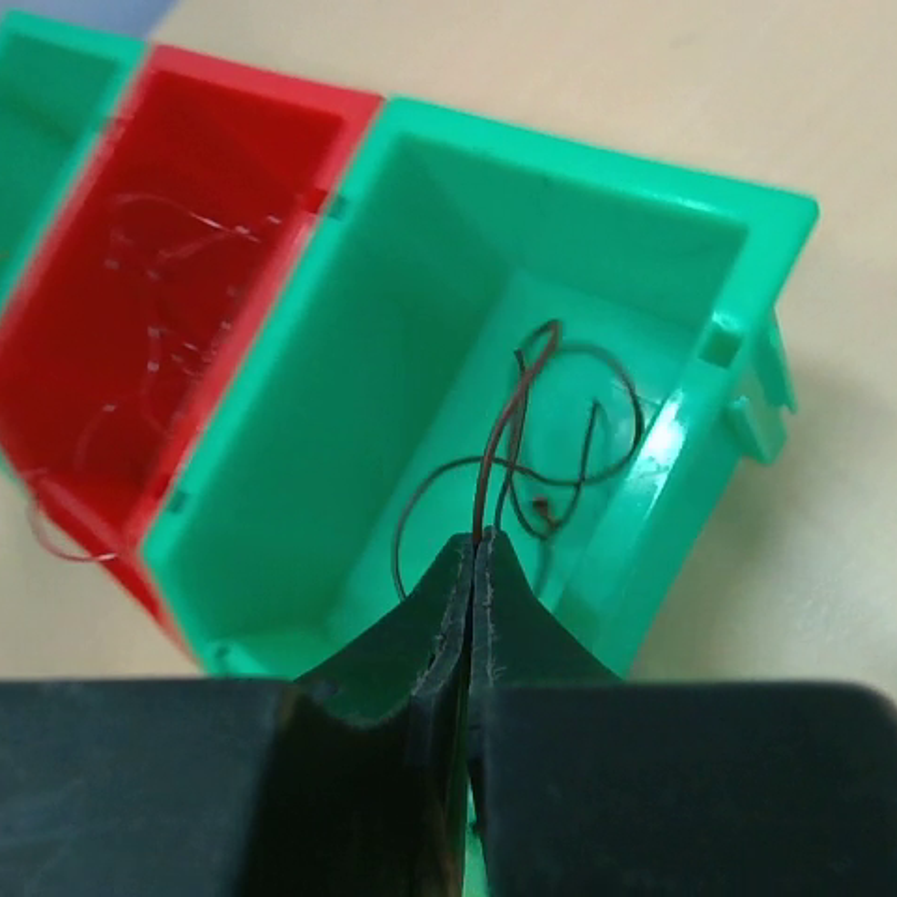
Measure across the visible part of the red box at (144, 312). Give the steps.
Actual span: about 16.9 cm
Endpoints: (60, 528), (242, 66)
Span in the image = sqrt((242 - 60)^2 + (528 - 66)^2) = 497 px
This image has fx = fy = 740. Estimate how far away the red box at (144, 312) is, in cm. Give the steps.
Depth = focal length * actual span / span in the image = 740 * 16.9 / 497 = 25.2 cm
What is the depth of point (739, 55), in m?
0.24
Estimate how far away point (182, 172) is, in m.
0.27
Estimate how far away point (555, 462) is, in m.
0.23
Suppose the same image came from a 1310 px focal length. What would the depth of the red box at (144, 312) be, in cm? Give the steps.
Depth = focal length * actual span / span in the image = 1310 * 16.9 / 497 = 44.5 cm
